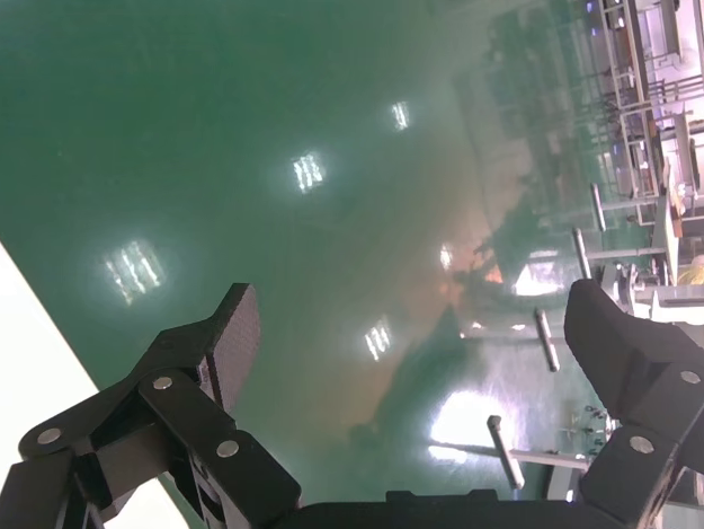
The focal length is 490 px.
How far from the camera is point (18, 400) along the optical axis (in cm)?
30.7

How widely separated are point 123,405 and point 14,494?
0.96 inches

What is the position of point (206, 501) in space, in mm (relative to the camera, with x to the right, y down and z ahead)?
(-25, 41, 86)

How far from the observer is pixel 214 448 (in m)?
0.083

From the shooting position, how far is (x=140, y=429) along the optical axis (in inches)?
3.83

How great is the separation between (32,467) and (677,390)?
115mm

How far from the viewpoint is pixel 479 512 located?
0.066 meters

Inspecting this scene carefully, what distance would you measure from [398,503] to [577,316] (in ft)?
0.310

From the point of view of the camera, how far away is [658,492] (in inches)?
2.71

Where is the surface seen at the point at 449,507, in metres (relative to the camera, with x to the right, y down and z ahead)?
(0.014, 0.034, 0.067)

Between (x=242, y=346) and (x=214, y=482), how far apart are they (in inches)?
2.30

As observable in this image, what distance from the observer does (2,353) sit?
0.303 meters

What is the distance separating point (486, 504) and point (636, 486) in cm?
2.3

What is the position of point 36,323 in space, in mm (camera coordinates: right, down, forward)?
(-198, 37, 322)

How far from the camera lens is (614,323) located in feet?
0.390

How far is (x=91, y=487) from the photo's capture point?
3.62 inches

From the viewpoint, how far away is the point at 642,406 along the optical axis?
3.34 inches
